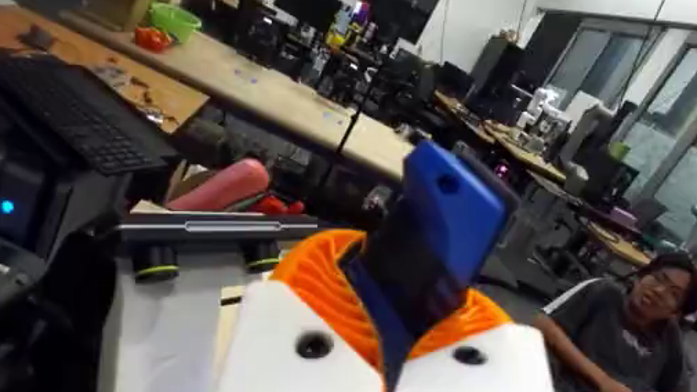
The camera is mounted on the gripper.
1. how far away is point 359,155 from the camera in this shot
In meters, please.
2.37 metres
2. In this picture, how far from the camera is point 124,322? In meters, please.
0.23 metres
3. In terms of depth, which comes first from the camera: point 216,198 or point 670,14?
point 216,198
